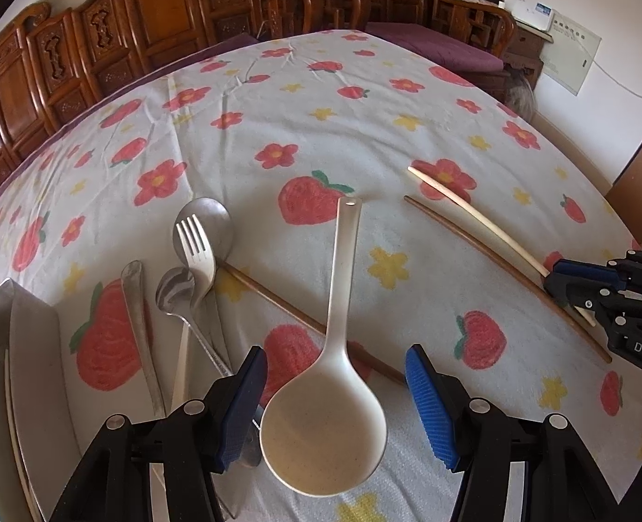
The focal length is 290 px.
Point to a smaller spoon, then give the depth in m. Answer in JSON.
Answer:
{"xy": [175, 290], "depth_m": 0.160}

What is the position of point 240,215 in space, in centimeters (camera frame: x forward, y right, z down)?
(19.2, -5.6, -3.2)

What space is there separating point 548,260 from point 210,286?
0.781 feet

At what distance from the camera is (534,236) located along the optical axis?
177 mm

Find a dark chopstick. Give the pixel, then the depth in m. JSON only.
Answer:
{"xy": [310, 323], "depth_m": 0.150}

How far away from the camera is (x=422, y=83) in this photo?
12.14 inches

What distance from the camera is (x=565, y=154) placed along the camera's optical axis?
1.066 metres

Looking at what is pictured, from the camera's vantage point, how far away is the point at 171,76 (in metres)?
0.377

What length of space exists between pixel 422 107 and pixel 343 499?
34.8 centimetres

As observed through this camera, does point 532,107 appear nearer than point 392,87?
No

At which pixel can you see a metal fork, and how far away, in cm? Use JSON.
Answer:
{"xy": [196, 251], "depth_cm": 16.1}

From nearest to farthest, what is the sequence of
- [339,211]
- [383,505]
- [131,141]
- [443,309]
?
[383,505]
[443,309]
[339,211]
[131,141]

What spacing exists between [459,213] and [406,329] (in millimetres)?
100

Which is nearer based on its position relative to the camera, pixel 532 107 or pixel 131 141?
pixel 131 141

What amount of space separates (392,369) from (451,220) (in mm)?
112

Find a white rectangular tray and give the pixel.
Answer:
(36,372)

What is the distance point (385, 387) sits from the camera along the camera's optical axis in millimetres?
131

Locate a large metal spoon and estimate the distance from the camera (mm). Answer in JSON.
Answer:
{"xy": [205, 225], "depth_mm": 161}

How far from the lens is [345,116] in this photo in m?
0.256

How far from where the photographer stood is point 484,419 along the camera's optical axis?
0.207ft

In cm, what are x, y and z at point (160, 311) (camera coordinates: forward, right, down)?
(15.7, -10.1, 3.0)

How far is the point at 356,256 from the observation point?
17.1 cm

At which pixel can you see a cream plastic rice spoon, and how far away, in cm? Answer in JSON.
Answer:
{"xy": [326, 432], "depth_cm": 11.0}
